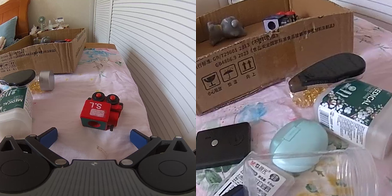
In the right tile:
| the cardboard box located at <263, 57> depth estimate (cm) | 28.2 |
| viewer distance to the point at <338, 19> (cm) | 29.5 |
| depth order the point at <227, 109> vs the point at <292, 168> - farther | point at <227, 109> |
